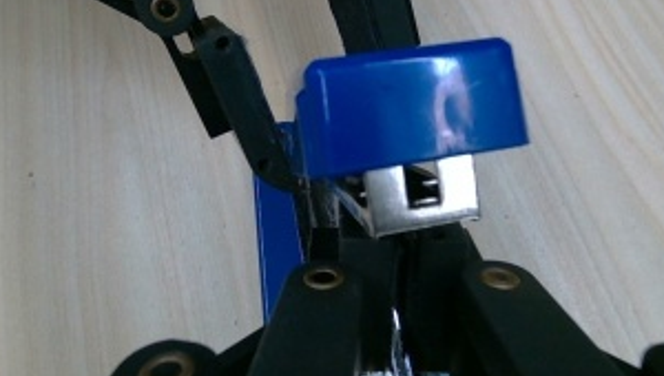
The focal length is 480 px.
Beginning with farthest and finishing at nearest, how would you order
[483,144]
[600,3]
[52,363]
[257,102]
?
[600,3] > [52,363] > [257,102] > [483,144]

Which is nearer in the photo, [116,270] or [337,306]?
[337,306]

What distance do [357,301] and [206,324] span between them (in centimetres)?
11.7

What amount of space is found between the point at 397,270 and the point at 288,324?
2.3 centimetres

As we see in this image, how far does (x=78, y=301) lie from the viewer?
0.571ft

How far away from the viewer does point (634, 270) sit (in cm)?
16.6

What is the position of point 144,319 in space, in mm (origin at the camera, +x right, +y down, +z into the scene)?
(-65, 46, 171)

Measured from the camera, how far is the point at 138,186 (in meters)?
0.187

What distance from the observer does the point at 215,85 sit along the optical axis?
3.79 inches

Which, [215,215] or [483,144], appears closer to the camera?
[483,144]

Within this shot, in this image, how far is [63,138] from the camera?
196 millimetres

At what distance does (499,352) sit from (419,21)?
0.173 m

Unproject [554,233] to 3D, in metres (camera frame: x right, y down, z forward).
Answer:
(0.080, 0.016, 0.172)

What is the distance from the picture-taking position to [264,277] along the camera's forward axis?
0.560 feet

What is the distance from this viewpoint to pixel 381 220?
73 mm

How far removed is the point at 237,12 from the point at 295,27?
0.027m

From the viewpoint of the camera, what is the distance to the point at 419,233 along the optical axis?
0.253ft

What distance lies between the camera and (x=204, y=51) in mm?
92

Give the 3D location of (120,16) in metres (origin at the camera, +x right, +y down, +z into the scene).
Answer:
(-0.094, -0.077, 0.214)

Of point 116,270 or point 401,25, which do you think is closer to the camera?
point 401,25

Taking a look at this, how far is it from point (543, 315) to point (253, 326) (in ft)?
0.399

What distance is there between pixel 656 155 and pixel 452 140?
157 millimetres

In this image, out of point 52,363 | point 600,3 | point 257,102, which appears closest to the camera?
point 257,102
